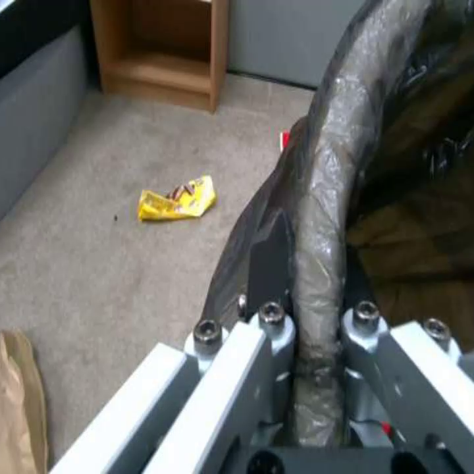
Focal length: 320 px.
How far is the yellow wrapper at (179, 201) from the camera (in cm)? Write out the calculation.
True size ~ 18.1 cm
Opposite edges: (138, 211), (214, 193)
Size in pixels = sqrt((214 - 138)**2 + (211 - 193)**2) = 78 px
Distance from the camera = focal length * true size / size in pixels = 320 * 18.1 / 78 = 74.3 cm
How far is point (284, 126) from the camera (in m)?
1.108
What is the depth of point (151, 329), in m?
0.588
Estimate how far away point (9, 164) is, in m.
0.685
